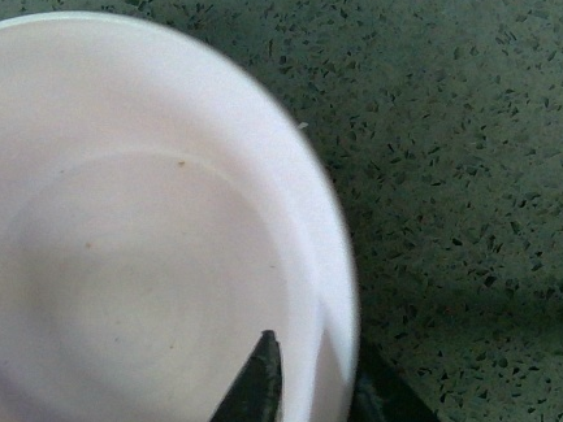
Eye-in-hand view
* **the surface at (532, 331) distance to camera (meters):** 0.12
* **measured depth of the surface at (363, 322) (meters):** 0.13
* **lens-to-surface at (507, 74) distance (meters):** 0.13
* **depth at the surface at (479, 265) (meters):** 0.12
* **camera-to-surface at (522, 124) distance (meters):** 0.13
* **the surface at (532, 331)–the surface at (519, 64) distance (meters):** 0.07
